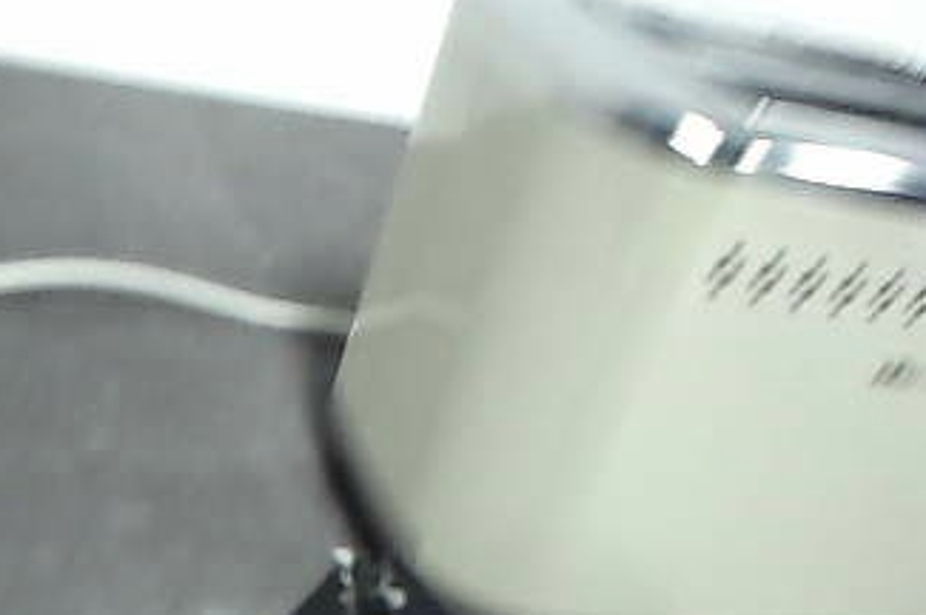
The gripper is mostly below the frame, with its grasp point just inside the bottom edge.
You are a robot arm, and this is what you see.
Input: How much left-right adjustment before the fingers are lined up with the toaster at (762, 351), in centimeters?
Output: 10.9 right
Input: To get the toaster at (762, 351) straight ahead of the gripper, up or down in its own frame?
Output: down
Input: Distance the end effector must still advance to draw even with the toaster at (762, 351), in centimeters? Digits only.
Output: 21.9
